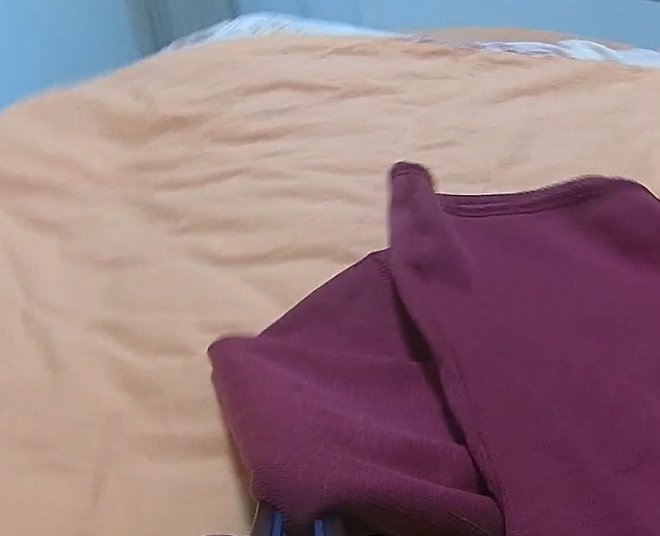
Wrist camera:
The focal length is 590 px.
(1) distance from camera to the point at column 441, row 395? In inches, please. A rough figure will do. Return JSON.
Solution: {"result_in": 9}
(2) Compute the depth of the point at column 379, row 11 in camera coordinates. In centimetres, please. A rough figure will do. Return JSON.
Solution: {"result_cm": 228}
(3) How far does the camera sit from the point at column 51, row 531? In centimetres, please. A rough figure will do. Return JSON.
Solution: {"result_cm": 21}
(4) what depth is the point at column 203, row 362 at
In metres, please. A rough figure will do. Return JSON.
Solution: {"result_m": 0.29}
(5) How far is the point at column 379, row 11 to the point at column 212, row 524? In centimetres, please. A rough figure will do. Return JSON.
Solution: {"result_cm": 239}
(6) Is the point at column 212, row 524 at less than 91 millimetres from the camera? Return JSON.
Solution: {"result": false}
